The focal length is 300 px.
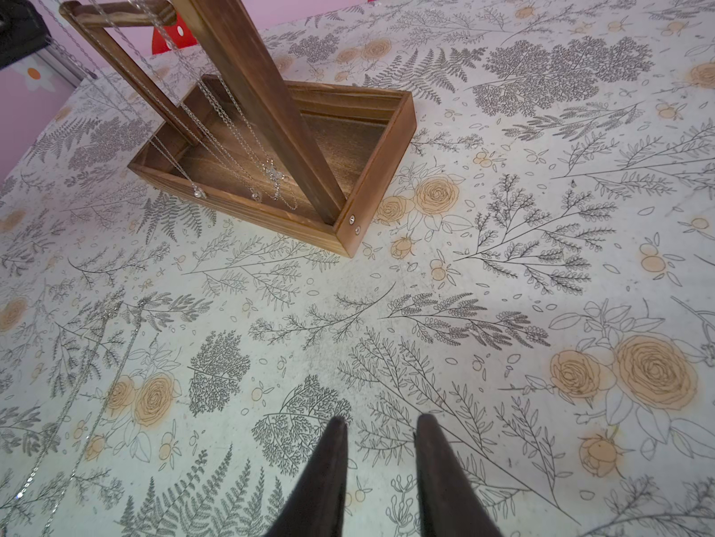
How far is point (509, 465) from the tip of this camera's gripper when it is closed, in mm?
125

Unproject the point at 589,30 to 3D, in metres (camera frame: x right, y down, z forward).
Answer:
(0.239, -0.228, 0.287)

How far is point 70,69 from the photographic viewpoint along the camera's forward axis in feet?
2.155

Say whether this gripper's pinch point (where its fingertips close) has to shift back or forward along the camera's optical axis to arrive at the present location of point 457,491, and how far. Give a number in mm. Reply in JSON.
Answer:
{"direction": "back", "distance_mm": 31}

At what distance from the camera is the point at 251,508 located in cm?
20.8

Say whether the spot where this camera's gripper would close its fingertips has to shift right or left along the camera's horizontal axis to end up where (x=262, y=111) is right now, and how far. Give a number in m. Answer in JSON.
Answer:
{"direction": "left", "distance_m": 0.058}

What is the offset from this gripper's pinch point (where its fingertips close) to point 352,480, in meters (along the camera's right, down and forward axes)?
(-0.010, 0.077, 0.099)

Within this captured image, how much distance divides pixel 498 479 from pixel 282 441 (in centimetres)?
14.3

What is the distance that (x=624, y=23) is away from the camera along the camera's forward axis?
0.908 feet

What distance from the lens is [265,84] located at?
0.159 metres

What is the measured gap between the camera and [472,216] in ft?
0.797

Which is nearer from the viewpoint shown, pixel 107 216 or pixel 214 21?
pixel 214 21

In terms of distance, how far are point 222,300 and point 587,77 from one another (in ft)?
1.295

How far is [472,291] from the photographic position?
21.8cm

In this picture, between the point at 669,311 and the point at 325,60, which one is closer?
the point at 669,311

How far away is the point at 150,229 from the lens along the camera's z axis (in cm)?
37.0

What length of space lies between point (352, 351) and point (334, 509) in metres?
0.154

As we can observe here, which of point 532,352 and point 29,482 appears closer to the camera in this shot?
point 532,352

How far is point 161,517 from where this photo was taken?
22.6 cm

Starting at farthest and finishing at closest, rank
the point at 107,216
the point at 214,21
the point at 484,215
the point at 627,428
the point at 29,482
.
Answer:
the point at 107,216, the point at 29,482, the point at 484,215, the point at 627,428, the point at 214,21

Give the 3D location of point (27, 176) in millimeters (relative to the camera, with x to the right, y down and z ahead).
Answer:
(-538, -141, 531)

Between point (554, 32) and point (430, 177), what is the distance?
0.695 feet

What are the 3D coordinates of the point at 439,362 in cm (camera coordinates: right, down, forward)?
(5.7, 6.0, 20.6)

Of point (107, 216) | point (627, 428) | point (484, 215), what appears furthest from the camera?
point (107, 216)

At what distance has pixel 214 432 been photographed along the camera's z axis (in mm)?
239

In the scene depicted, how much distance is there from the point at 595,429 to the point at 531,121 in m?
0.235

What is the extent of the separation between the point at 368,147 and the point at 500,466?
272mm
